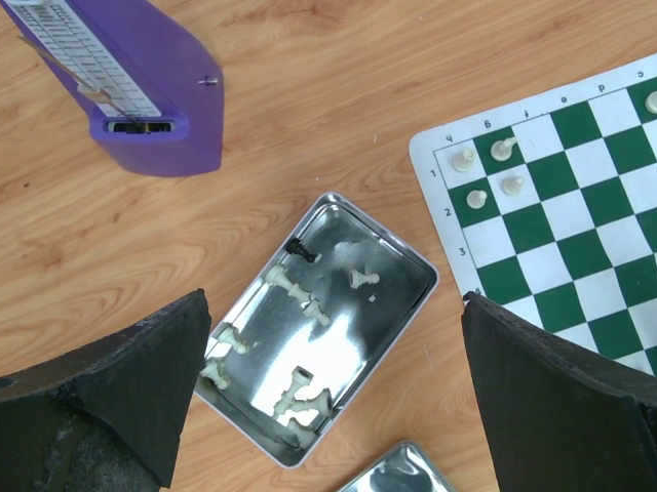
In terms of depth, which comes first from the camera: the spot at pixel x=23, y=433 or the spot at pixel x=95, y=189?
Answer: spot at pixel x=23, y=433
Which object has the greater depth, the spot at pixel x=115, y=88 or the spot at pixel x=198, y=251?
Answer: spot at pixel x=198, y=251
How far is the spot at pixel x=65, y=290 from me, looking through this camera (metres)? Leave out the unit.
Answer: 0.405
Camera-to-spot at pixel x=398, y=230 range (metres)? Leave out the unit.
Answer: 0.394
